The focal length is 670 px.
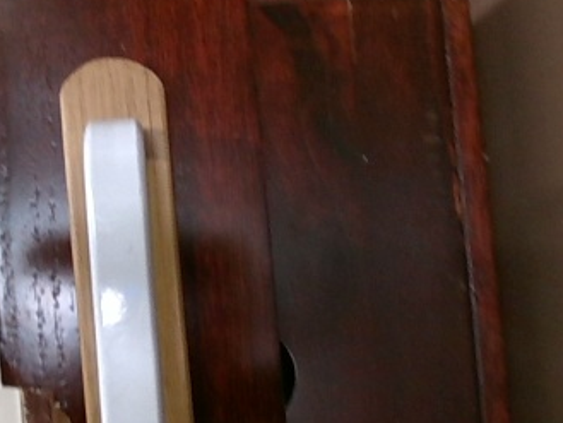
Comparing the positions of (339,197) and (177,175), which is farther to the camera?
(339,197)

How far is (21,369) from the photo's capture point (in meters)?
0.180

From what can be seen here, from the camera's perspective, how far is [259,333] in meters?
0.186

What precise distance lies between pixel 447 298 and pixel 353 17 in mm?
128

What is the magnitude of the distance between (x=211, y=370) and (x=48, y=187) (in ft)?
0.225

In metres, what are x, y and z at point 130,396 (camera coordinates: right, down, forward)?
(-0.035, 0.043, 0.150)

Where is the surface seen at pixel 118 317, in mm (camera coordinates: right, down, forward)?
(-38, 25, 151)

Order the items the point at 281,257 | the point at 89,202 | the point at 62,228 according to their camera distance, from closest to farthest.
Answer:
1. the point at 89,202
2. the point at 62,228
3. the point at 281,257

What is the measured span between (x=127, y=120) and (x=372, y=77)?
159mm

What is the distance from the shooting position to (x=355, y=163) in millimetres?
291

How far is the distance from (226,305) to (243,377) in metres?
0.021

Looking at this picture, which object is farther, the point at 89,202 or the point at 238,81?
the point at 238,81

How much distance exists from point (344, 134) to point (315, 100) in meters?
0.019

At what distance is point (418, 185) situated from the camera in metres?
0.294

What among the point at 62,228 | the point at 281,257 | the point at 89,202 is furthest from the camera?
the point at 281,257

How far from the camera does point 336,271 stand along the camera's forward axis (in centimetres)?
28.7

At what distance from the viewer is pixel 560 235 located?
24.4 cm

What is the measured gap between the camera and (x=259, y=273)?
18.7 cm

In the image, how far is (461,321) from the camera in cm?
29.3

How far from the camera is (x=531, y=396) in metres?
0.273

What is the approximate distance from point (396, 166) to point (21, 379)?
180 millimetres

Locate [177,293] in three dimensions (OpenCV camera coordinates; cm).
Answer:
(-2.6, 2.1, 16.4)
